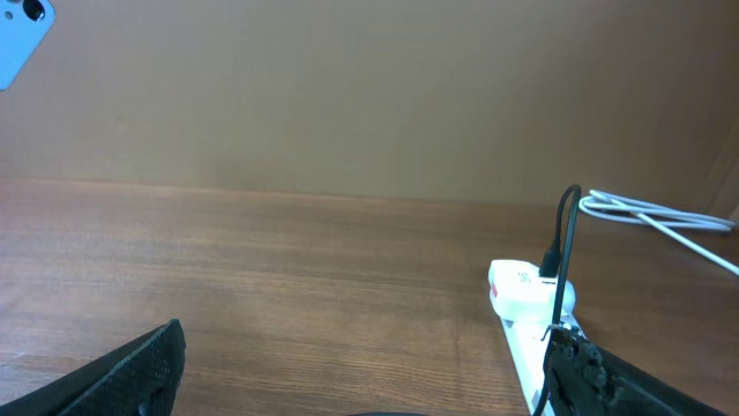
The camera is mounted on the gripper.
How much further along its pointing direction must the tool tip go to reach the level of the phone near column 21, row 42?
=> around 17 cm
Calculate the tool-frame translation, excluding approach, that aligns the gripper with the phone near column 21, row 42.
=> 21 cm to the left, 7 cm up
